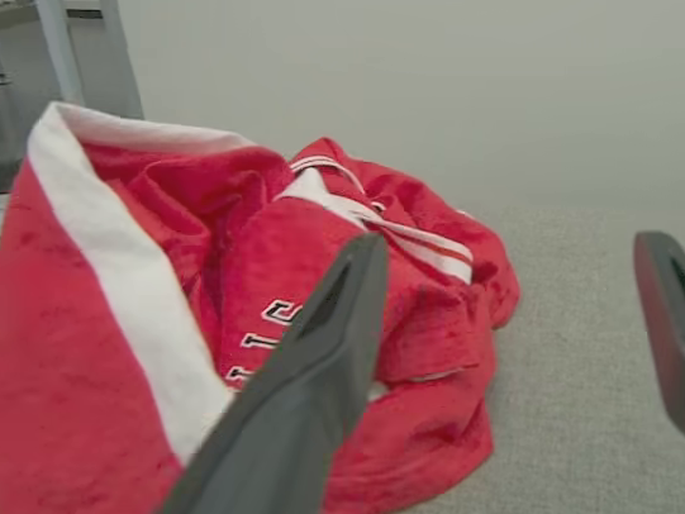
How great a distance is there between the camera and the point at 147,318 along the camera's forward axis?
240 mm

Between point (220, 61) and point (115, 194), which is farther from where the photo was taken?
point (220, 61)

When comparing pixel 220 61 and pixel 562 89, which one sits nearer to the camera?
pixel 562 89

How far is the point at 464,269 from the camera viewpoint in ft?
0.948

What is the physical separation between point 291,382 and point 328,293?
0.058 feet

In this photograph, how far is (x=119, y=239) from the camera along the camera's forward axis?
253 mm

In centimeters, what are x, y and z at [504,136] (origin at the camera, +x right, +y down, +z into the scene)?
(20.5, -15.6, 77.9)

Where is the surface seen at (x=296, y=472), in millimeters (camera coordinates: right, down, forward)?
(-4, 24, 75)

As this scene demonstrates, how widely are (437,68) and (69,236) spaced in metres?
0.603

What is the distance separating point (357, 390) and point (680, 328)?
0.045 metres

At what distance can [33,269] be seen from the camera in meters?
0.255

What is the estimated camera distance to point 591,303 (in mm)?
333

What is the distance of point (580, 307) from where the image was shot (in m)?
0.333

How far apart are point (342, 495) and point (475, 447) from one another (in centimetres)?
5.5

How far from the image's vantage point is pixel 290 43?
0.835 m

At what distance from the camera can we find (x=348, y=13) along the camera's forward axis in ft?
2.568

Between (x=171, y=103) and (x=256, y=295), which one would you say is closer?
(x=256, y=295)
